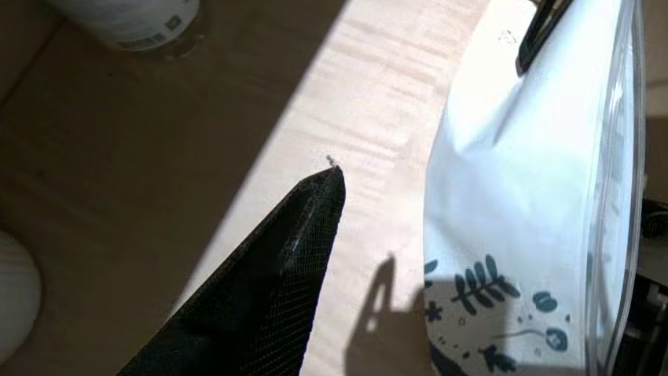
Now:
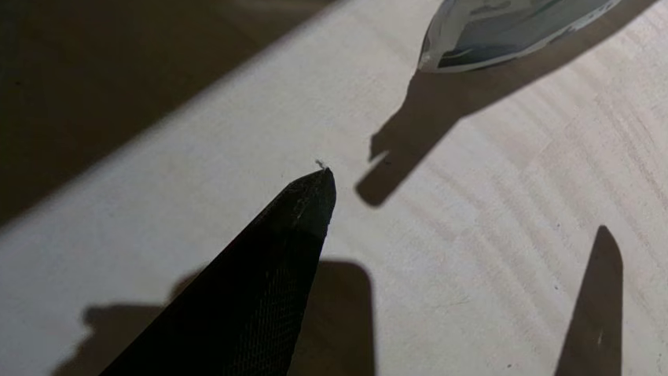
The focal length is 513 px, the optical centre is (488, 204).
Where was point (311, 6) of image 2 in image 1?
[175, 303]
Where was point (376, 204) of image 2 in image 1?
out of view
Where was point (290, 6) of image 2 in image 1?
[165, 308]
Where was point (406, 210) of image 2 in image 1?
out of view
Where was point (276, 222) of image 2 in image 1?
on the gripper
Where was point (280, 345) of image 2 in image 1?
on the gripper
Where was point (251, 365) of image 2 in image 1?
on the gripper
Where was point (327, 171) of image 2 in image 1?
on the gripper
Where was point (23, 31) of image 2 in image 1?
out of view
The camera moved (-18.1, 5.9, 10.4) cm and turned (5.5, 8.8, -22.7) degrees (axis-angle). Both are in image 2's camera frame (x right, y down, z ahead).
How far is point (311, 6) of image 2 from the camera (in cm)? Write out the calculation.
Same point in image 1: (175, 303)
Lens distortion: small
Corrected for the turn = (175, 303) rotated by (-5.5, -8.8, 22.7) degrees = (24, 205)
Parallax in x = 24 − 311 = -287 px
Pixels from centre = 24 − 488 = -464 px
Depth = (focal length × move right − pixels from centre × move ahead) ÷ parallax = (513 × (-18.1) − (-464) × 10.4) ÷ (-287) = (-9285.3 − (-4825.6)) ÷ (-287) = -4459.7 ÷ (-287) = 15.5 cm
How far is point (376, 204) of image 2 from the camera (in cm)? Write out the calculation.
Same point in image 1: out of view, so can't triangulate
Depth by eye ≈ 14.7 cm
